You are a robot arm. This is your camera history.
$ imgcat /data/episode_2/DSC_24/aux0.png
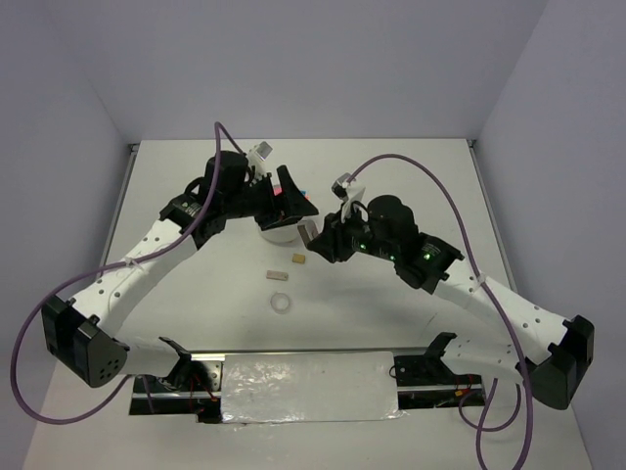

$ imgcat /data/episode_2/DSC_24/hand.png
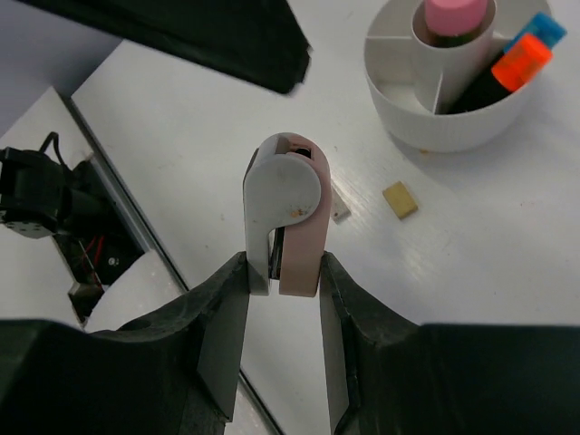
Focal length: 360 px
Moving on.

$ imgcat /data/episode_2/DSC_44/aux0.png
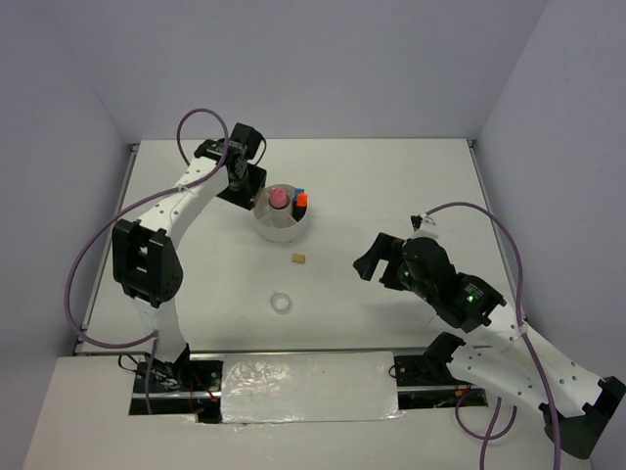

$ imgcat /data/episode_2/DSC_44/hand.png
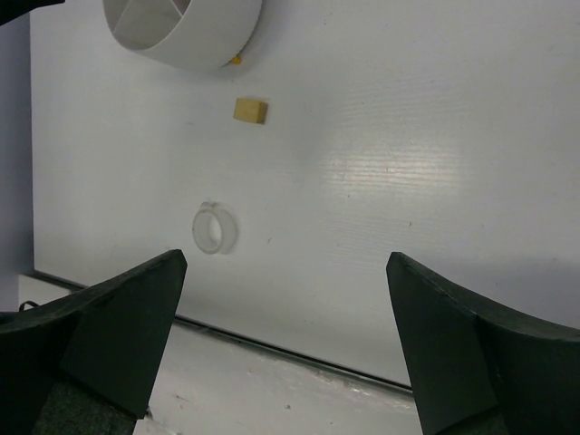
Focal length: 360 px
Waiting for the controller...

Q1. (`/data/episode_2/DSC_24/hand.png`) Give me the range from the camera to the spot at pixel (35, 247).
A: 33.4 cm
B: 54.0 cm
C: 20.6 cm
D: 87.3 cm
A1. B

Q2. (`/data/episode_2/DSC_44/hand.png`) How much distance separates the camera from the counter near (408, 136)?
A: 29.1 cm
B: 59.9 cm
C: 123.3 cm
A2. A

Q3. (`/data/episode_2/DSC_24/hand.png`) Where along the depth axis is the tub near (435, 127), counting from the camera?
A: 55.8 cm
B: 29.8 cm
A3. B

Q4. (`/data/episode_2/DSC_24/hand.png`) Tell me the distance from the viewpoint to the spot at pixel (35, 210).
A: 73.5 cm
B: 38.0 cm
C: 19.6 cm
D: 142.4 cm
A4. B

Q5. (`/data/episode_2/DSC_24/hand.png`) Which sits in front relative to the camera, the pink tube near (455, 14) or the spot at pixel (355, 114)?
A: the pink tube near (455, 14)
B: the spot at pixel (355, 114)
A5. A

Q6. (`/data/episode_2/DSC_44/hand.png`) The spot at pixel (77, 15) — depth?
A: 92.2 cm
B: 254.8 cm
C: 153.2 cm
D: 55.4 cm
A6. D

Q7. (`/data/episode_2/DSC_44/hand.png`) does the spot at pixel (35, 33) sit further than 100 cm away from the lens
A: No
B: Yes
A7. A

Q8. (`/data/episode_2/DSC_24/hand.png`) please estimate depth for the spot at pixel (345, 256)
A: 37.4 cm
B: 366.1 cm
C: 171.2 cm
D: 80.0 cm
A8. A

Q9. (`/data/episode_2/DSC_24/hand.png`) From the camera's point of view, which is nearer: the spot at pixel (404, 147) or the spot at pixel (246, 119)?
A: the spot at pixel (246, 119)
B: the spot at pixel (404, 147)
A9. B

